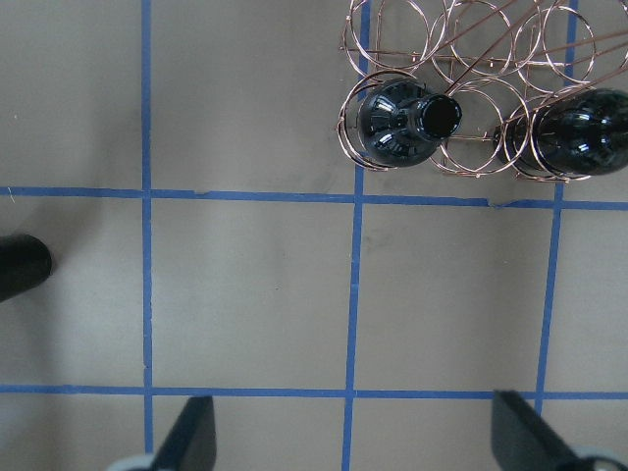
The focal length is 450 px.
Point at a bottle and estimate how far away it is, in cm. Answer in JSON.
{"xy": [389, 112], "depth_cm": 34.9}
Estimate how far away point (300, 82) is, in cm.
51.0
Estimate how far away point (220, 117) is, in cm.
51.2
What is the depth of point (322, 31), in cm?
50.4
